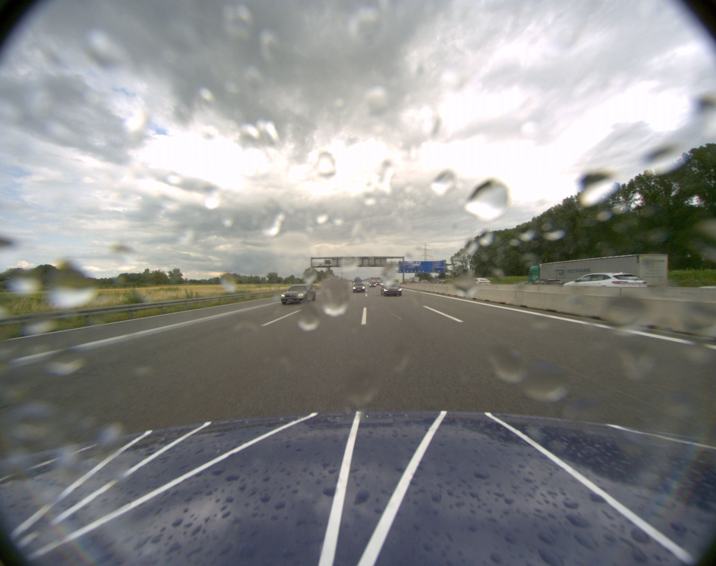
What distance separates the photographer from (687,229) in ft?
223

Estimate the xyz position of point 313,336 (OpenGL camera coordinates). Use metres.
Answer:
(-1.42, -1.57, -7.84)

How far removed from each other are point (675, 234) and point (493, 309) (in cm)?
10420

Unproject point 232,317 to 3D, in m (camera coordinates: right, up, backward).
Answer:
(-6.57, -1.63, -12.99)

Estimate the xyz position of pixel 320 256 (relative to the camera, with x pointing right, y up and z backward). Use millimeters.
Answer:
(-11296, 8726, -73759)

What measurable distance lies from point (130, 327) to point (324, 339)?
9.36 m

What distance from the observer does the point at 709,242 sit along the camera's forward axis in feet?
217

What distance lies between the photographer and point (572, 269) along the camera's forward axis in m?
31.8

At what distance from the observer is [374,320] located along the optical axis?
10.7 metres

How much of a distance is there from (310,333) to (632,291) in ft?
49.8

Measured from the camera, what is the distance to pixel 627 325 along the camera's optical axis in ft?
25.6

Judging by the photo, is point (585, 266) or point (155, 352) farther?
point (585, 266)

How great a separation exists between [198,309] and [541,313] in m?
21.6

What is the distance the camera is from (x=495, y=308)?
1352 cm

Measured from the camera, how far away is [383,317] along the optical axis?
36.7 feet

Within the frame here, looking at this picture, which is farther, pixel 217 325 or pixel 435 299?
pixel 435 299

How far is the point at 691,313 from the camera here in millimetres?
6358

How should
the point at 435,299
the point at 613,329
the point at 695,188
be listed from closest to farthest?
1. the point at 613,329
2. the point at 435,299
3. the point at 695,188

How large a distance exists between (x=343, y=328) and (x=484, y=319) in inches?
224

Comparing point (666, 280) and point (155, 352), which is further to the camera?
point (666, 280)

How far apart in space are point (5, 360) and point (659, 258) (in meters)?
40.2

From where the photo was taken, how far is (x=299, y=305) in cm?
1859

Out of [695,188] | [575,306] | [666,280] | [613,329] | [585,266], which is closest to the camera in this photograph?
[613,329]
